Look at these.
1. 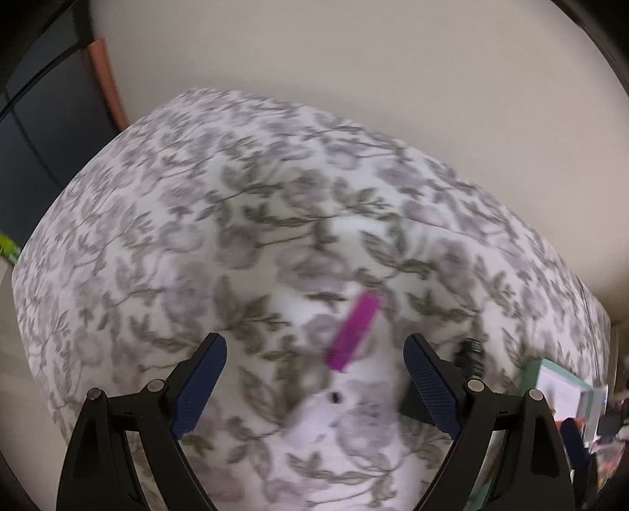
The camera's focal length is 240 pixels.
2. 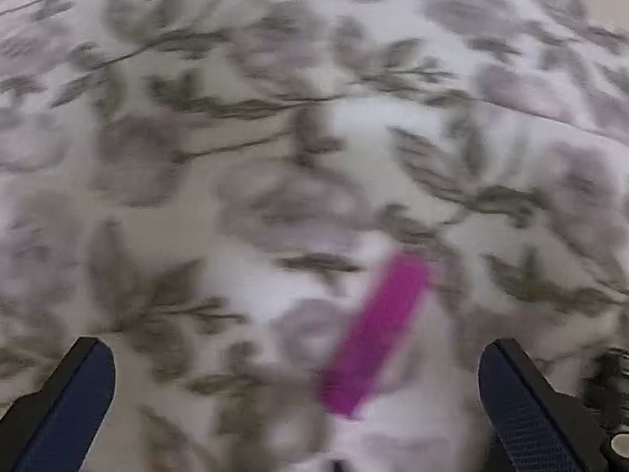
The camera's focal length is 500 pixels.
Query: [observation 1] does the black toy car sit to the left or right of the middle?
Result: right
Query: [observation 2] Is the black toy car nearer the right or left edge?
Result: right
